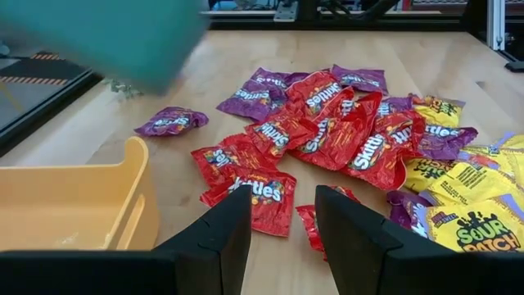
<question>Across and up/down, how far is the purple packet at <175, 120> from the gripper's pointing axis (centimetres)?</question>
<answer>12.3 cm left; 2.3 cm down</answer>
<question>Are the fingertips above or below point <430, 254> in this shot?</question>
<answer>above</answer>
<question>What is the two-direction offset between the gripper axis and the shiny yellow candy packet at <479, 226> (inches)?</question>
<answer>6.0 in right; 2.6 in down</answer>
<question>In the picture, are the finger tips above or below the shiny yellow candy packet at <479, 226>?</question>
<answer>above</answer>
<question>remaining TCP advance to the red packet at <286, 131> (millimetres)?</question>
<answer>196 mm</answer>
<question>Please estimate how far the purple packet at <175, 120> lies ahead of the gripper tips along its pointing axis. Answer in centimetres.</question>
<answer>23.1 cm</answer>
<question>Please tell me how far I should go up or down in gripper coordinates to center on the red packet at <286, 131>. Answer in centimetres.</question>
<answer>2.8 cm down</answer>
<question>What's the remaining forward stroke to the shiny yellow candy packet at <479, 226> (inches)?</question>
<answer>2.8 in</answer>
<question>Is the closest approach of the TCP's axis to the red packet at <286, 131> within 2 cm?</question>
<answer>nope</answer>
